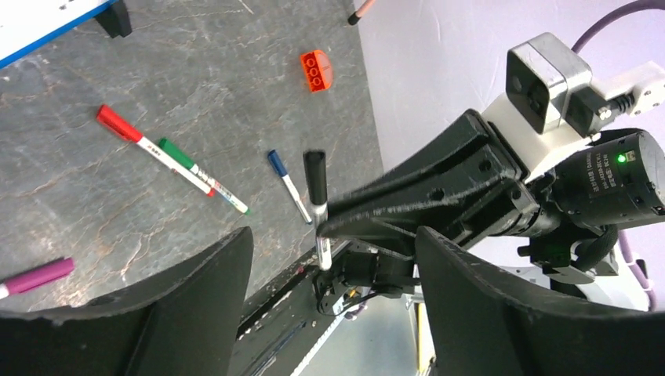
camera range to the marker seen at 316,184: 19cm
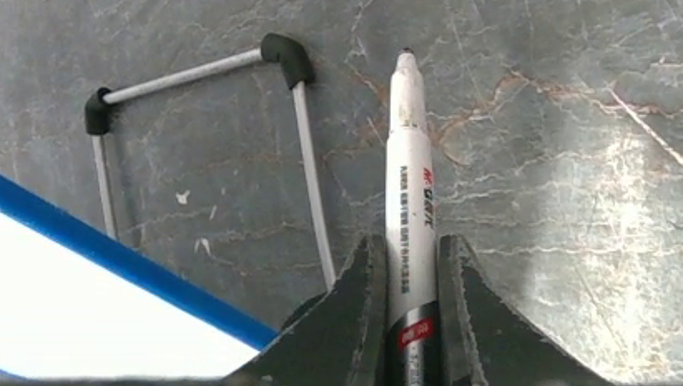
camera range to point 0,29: 44cm
